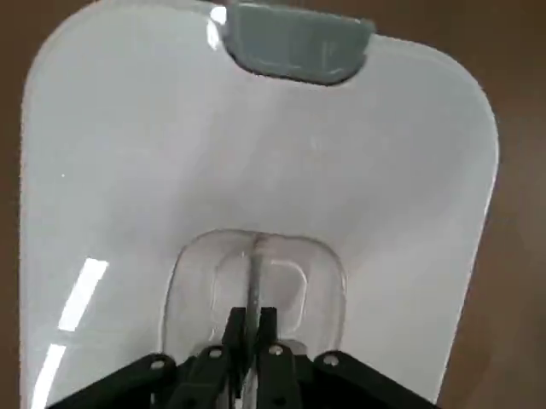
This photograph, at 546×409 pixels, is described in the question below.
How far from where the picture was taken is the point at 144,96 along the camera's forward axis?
0.20 m

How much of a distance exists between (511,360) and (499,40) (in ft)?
1.14

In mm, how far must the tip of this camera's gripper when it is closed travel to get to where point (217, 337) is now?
63

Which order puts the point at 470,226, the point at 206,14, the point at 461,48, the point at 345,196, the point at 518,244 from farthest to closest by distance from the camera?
the point at 518,244, the point at 461,48, the point at 470,226, the point at 345,196, the point at 206,14

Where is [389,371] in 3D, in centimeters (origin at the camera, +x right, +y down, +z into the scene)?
(8.4, 12.0, 23.8)

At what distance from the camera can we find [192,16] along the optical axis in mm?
186

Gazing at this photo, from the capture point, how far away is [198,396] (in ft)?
0.27

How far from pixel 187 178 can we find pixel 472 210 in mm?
211

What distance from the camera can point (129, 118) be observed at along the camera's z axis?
0.20 metres

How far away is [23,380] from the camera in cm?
21.7

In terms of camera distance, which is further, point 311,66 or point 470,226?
point 470,226

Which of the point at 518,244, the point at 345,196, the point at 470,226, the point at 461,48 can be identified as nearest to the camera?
the point at 345,196

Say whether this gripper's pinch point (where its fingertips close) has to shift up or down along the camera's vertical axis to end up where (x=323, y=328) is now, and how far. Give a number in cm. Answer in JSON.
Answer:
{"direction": "down", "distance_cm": 2.8}

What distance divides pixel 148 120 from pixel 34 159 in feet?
0.24

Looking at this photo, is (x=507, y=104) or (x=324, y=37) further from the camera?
(x=507, y=104)

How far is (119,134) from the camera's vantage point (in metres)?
0.21

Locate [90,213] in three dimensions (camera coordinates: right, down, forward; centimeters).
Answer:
(-12.0, 0.5, 21.5)

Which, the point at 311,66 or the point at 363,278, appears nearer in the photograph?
the point at 311,66

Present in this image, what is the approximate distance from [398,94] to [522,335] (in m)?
0.34

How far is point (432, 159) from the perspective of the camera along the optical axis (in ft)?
0.75

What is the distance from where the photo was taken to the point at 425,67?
210mm

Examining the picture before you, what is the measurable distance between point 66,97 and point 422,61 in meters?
0.22

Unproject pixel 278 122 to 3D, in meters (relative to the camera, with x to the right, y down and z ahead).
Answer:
(0.003, -0.052, 0.205)

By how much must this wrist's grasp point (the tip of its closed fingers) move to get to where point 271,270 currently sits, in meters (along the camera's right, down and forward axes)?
(0.007, -0.013, 0.057)

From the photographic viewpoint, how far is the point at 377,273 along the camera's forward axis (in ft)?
0.76

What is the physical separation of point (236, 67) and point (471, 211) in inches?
7.88

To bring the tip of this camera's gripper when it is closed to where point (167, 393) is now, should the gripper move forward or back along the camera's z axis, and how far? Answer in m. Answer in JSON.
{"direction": "back", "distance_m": 0.074}
